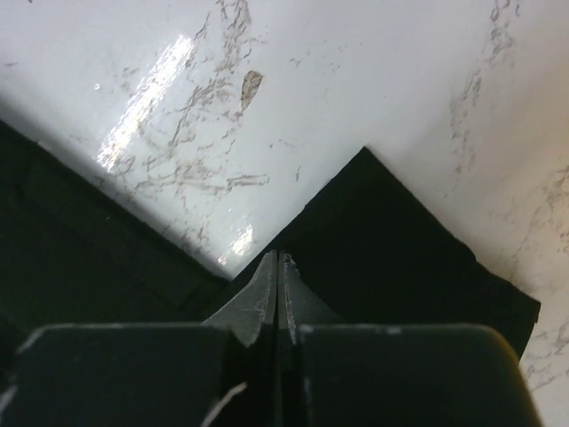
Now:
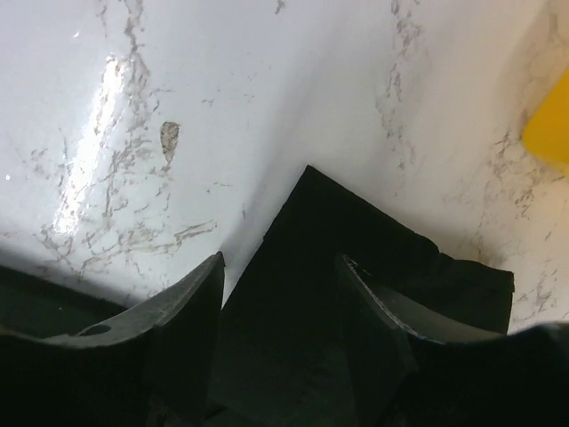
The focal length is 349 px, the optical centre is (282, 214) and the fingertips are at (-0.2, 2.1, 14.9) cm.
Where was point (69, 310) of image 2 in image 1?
[114, 223]
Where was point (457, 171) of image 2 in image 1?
[511, 189]
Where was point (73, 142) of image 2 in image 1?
[163, 69]
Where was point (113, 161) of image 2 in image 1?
[193, 95]
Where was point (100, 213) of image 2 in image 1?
[167, 141]
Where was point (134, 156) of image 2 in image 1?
[214, 95]
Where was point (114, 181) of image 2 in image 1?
[188, 114]
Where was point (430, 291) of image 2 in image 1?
[455, 298]
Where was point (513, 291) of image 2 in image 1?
[535, 322]
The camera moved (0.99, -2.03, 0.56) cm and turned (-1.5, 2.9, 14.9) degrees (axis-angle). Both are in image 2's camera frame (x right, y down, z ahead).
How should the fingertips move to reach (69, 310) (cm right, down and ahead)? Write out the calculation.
Same point in image 1: (114, 223)
Lens distortion: small
Corrected for the turn = (114, 223) rotated by (1.5, -2.9, -14.9) degrees = (99, 260)
Shift in y = 260 - 310 = -50 px
Pixels from centre = 260 - 214 = 46 px
Depth = (focal length * move down - pixels from centre * move ahead) / shift = (349 * (-2.03) - 46 * 0.56) / (-50) = (-708.47 - 25.76) / (-50) = -734.23 / (-50) = 14.7 cm
Right of the camera = (x - centre x) * depth / focal length = (69 - 282) * 14.7 / 349 = -9.0 cm
Down from the camera = (y - centre y) * depth / focal length = (310 - 214) * 14.7 / 349 = 4.0 cm
Offset = (right, down, depth) - fingertips = (-9.0, 4.0, 14.7) - (-0.2, 2.1, 14.9) = (-8.8, 1.9, -0.2) cm
Between the fingers? no
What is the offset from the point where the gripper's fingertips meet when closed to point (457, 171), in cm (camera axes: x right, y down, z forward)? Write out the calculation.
Same point in image 1: (511, 189)
Lens distortion: small
Corrected for the turn = (511, 189) rotated by (1.5, -2.9, -14.9) degrees = (473, 126)
Shift in y = 126 - 171 = -45 px
Pixels from centre = 126 - 214 = -88 px
Depth = (focal length * move down - pixels from centre * move ahead) / shift = (349 * (-2.03) - (-88) * 0.56) / (-45) = (-708.47 - (-49.28)) / (-45) = -659.19 / (-45) = 14.6 cm
Right of the camera = (x - centre x) * depth / focal length = (457 - 282) * 14.6 / 349 = 7.3 cm
Down from the camera = (y - centre y) * depth / focal length = (171 - 214) * 14.6 / 349 = -1.8 cm
Offset = (right, down, depth) - fingertips = (7.3, -1.8, 14.6) - (-0.2, 2.1, 14.9) = (7.5, -3.9, -0.3) cm
Between the fingers? no
